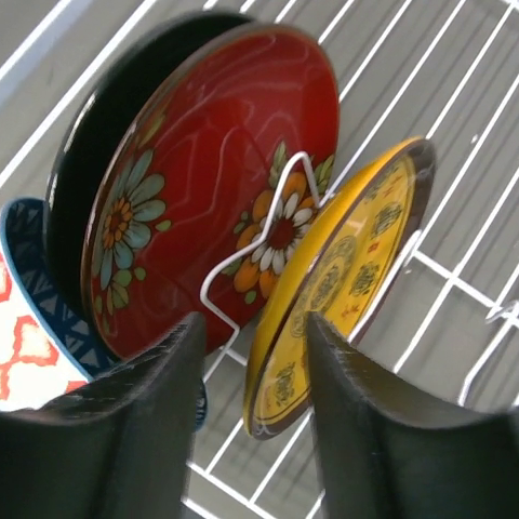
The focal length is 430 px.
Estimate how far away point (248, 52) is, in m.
0.143
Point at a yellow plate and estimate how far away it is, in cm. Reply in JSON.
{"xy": [333, 276], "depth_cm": 20.2}
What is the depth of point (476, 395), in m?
0.267
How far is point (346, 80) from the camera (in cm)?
28.3
